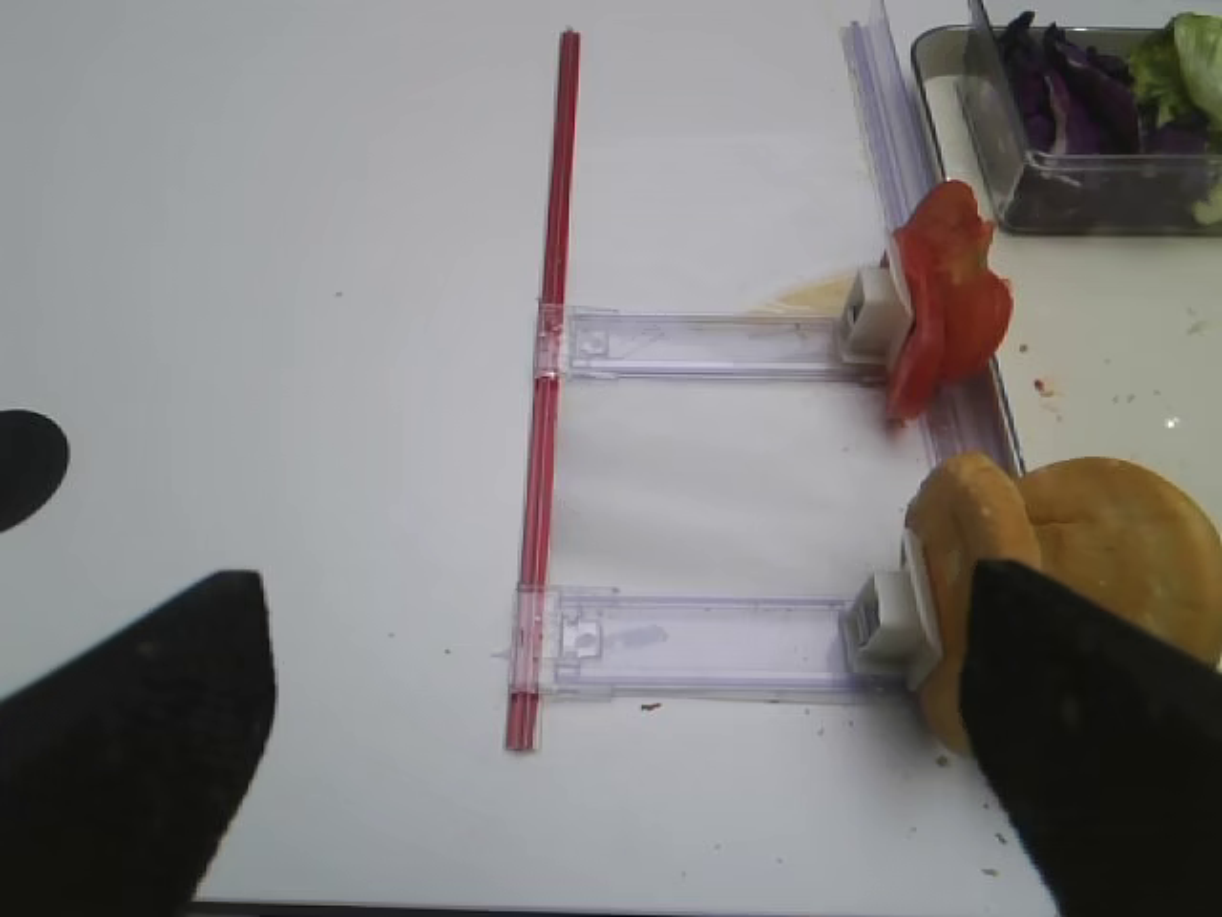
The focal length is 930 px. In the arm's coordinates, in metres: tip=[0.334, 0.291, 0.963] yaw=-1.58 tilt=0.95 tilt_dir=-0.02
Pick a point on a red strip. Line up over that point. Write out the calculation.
Red strip: pixel (537, 530)
Spot straight below the gripper: (606, 867)
Gap right in the image ~ -0.026 m
Gap up in the image ~ 0.119 m
Image right, in the arm's axes = (cos(yaw), sin(yaw)) = (cos(-1.58), sin(-1.58)) = (-0.009, -1.000)
Image up, in the arm's axes = (-sin(yaw), cos(yaw)) = (1.000, -0.009)
Move = gap right * image right + gap up * image up = -0.026 * (-0.009, -1.000) + 0.119 * (1.000, -0.009) = (0.119, 0.025) m
Target = tip + move = (0.334, 0.291) + (0.119, 0.025) = (0.453, 0.316) m
Distance to move = sqrt(0.119**2 + 0.025**2) = 0.122 m
Lined up already (within 0.02 m)? 0.122 >= 0.02, so no
